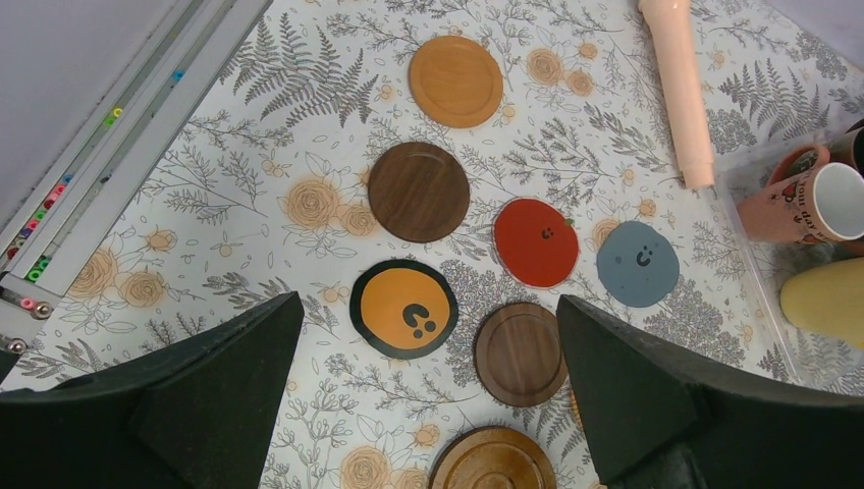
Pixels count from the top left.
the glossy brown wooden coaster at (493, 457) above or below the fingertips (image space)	below
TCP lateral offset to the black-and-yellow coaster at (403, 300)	0.9 inches to the left
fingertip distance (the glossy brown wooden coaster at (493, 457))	10.5 inches
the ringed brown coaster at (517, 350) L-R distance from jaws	2.9 inches to the right
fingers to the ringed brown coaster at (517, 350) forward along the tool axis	3.8 inches
